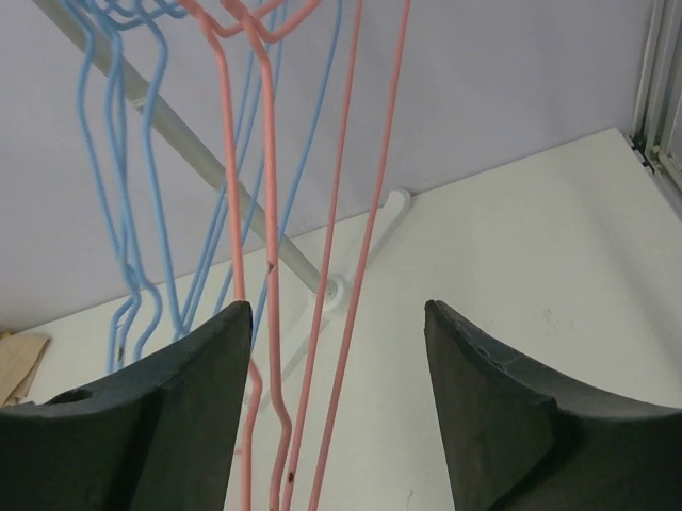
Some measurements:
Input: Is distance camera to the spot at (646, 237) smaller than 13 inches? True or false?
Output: False
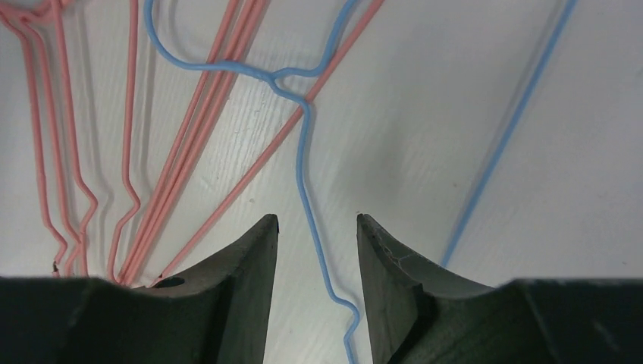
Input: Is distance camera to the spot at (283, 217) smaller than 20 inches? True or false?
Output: True
